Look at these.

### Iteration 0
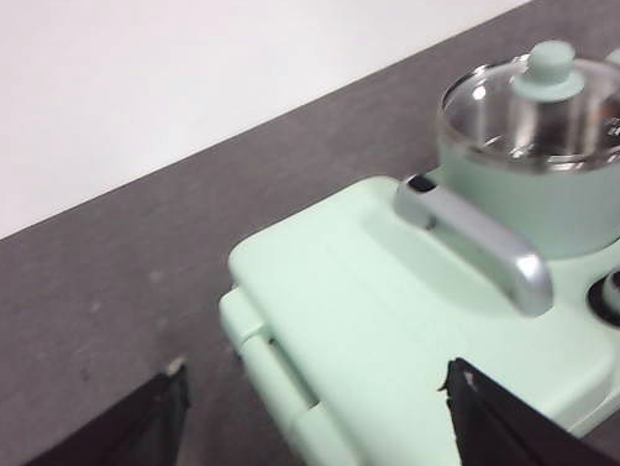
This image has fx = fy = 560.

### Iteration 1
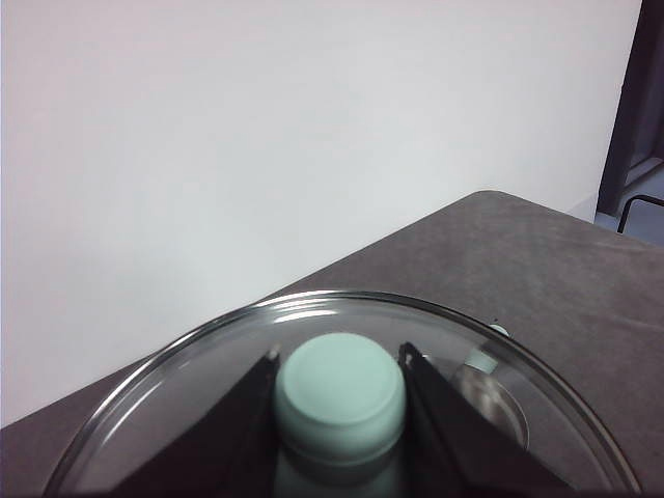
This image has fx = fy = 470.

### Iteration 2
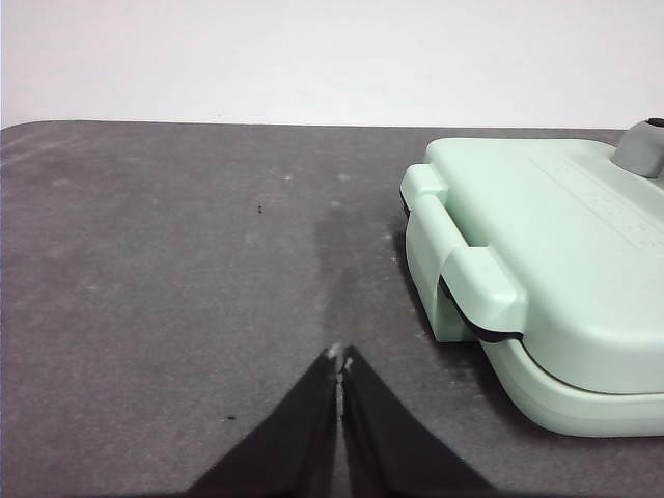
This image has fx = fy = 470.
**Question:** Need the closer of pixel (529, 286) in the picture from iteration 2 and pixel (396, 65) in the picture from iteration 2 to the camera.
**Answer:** pixel (529, 286) in the picture from iteration 2

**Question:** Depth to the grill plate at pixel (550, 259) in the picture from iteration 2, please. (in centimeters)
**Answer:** About 23.9 centimeters.

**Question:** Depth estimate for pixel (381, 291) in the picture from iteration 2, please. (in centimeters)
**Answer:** I'd estimate 35.5 centimeters.

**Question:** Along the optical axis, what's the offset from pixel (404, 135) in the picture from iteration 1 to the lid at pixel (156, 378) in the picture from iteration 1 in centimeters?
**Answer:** Depth difference is -70.6 centimeters.

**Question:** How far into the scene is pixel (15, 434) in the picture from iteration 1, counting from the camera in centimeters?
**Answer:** Estimated at 58.8 centimeters.

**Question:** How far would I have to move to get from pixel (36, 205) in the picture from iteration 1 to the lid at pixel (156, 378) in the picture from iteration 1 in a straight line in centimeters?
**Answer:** Somewhere around 47.5 centimeters.

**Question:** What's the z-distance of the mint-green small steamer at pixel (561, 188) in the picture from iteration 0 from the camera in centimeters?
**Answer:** Maybe 38.0 centimeters.

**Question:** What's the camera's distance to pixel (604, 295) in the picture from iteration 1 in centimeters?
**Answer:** I'd estimate 74.8 centimeters.

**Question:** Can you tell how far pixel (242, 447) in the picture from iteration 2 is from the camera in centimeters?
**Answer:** It's roughly 7.7 centimeters from the lens.

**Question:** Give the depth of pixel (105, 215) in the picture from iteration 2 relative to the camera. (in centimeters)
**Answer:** About 43.5 centimeters.

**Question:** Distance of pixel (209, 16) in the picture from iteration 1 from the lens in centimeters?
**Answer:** Close to 56.6 centimeters.

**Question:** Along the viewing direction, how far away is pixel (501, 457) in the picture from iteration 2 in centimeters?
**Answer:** Pixel (501, 457) in the picture from iteration 2 sits about 23.9 centimeters away.

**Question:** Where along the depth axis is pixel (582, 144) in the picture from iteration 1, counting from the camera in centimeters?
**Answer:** Its depth is about 133.1 centimeters.

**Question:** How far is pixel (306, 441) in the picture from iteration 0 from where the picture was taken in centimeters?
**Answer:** 33.0 centimeters, roughly.

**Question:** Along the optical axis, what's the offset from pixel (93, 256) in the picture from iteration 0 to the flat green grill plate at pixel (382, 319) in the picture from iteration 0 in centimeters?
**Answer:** Just about -25.7 centimeters.

